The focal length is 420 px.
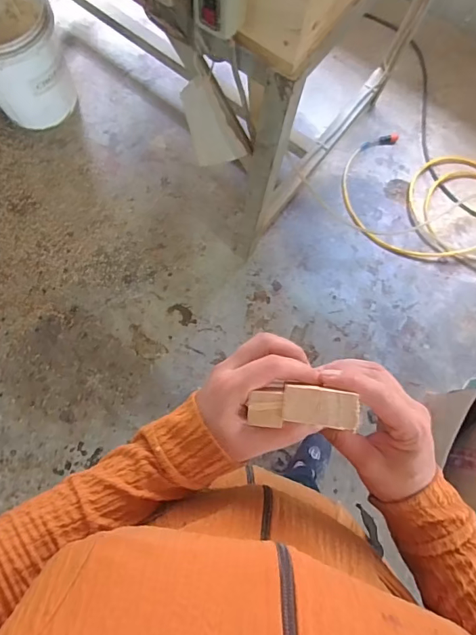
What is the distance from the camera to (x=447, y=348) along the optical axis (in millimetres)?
1397

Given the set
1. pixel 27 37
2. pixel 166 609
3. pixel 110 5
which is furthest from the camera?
pixel 110 5

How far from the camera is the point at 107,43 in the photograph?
155.4cm

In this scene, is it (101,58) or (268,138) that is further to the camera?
(101,58)

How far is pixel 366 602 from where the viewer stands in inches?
8.62

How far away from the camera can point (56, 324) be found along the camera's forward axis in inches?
52.47

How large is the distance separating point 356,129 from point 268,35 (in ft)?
3.680

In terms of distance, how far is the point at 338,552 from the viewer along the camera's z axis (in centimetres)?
31.8

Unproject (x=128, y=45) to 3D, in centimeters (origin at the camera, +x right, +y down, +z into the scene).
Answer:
(-41.5, -102.6, 153.6)

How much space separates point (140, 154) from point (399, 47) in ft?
3.005

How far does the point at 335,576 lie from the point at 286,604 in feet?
0.139

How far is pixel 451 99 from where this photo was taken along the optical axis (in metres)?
1.662

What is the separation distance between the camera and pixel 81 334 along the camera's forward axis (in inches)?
52.46

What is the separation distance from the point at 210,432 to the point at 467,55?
195.9 centimetres

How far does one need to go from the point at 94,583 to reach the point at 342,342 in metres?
1.258

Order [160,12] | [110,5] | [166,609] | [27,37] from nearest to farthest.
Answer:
1. [166,609]
2. [160,12]
3. [27,37]
4. [110,5]

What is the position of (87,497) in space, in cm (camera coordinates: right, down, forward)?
(-11.5, 13.5, 31.8)

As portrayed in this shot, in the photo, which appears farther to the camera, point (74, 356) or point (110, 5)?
point (110, 5)

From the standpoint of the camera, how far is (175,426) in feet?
1.069

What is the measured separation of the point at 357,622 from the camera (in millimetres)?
206

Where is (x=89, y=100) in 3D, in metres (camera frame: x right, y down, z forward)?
(-0.563, -0.822, 1.542)

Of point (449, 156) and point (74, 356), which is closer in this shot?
point (74, 356)

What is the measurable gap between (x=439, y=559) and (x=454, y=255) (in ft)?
4.415
